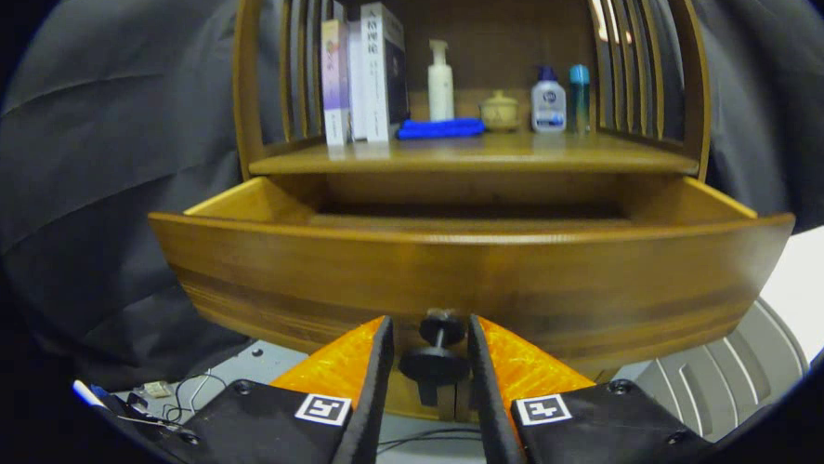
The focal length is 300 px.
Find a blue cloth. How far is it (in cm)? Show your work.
Pixel: (441, 129)
Opposite edges: (397, 130), (484, 127)
Span in the image = sqrt((484 - 397)^2 + (130 - 127)^2) = 87 px
Actual span: about 13.2 cm
Distance = focal length * actual span / span in the image = 300 * 13.2 / 87 = 45.5 cm
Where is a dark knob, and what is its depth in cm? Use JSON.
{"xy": [436, 362], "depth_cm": 11.7}
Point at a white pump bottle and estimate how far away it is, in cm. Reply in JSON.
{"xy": [441, 82], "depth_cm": 47.5}
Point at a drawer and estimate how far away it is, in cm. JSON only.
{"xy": [477, 267], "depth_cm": 14.4}
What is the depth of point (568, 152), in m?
0.307
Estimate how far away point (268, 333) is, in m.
0.183
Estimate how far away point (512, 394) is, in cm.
7.4
